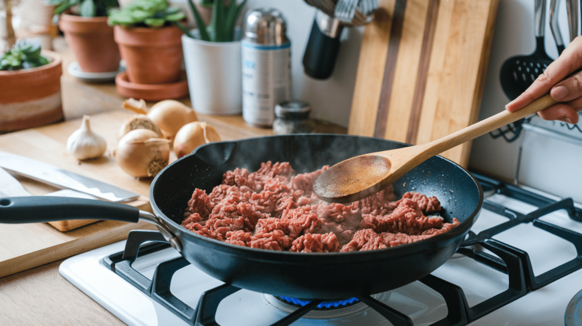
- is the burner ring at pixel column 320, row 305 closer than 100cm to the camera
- yep
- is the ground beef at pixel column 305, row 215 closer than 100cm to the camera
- yep
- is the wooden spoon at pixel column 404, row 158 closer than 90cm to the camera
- yep
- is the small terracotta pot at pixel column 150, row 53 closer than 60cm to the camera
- nope
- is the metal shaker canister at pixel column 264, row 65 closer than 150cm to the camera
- yep
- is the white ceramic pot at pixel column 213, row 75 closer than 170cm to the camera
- yep
